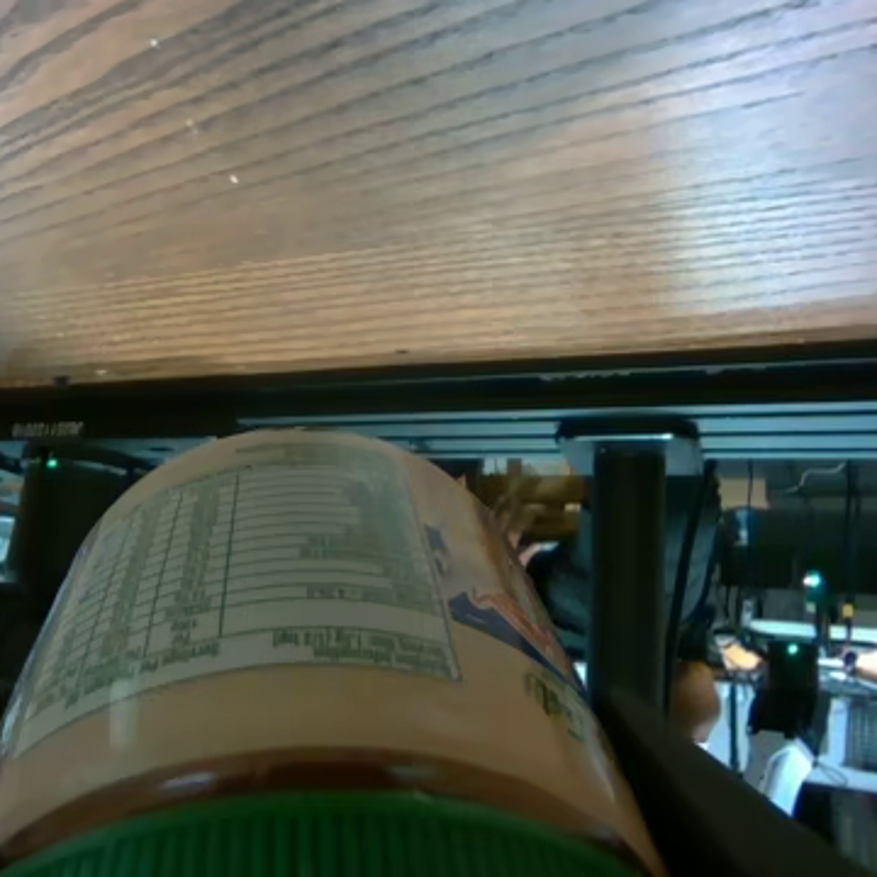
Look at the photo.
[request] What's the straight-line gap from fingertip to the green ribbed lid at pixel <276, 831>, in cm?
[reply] 3.7
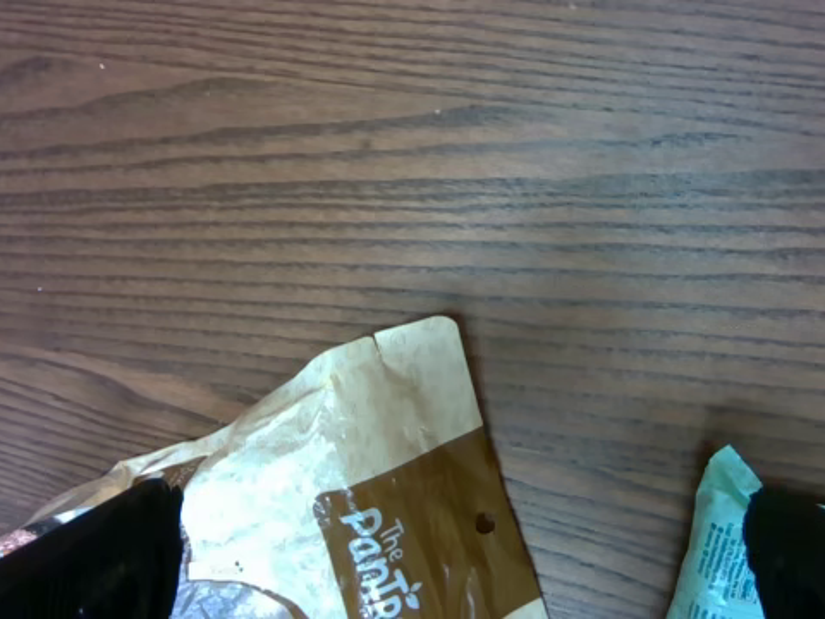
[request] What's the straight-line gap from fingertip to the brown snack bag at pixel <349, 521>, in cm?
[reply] 10.1
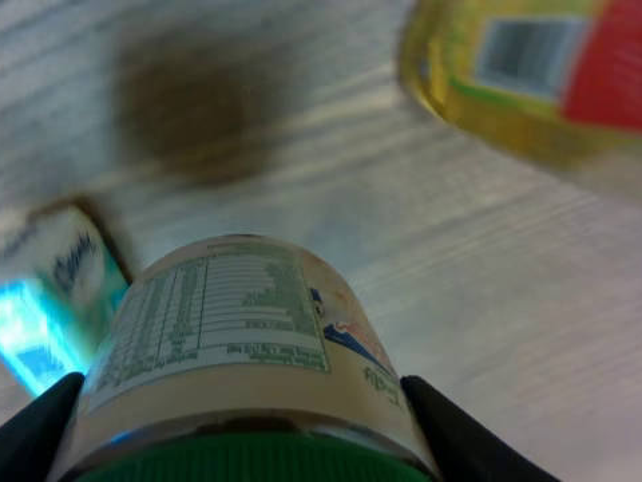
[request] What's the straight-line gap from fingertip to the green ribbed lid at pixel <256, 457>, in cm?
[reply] 3.9
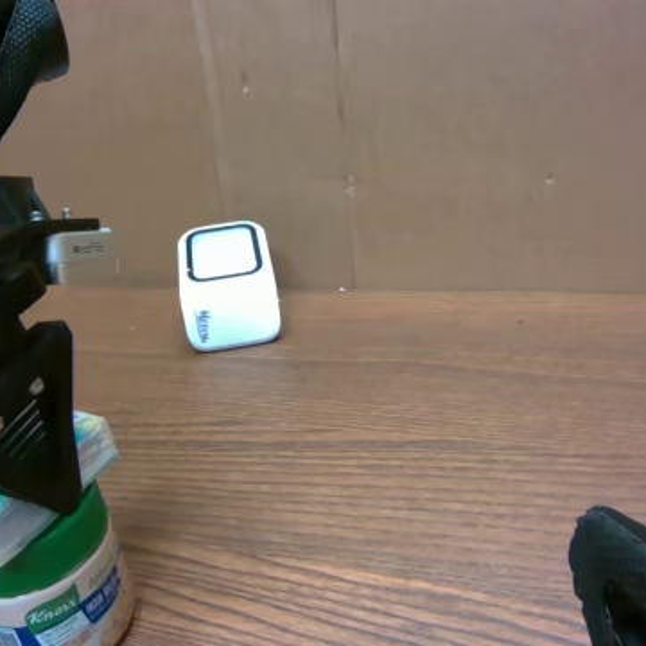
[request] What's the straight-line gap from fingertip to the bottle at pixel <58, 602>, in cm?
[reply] 20.6
